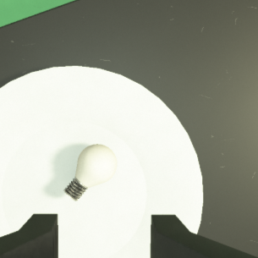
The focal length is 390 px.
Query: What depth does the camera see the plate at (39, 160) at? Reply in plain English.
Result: Looking through the camera, the plate at (39, 160) is about 14.5 inches away.
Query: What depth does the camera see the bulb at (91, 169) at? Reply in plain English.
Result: Looking through the camera, the bulb at (91, 169) is about 13.3 inches away.
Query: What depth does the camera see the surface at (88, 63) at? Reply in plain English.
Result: Looking through the camera, the surface at (88, 63) is about 14.7 inches away.
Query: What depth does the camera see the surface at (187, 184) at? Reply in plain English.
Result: Looking through the camera, the surface at (187, 184) is about 14.6 inches away.
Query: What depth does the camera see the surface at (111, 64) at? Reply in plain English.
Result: Looking through the camera, the surface at (111, 64) is about 14.7 inches away.
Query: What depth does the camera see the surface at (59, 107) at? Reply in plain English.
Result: Looking through the camera, the surface at (59, 107) is about 14.3 inches away.
